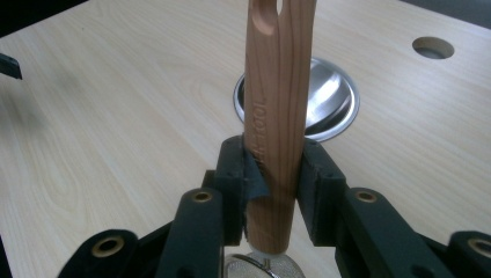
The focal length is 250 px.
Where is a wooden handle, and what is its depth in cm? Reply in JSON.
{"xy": [278, 44], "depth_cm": 7.5}
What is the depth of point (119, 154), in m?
0.280
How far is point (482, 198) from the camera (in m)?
0.223
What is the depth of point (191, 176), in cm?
25.8
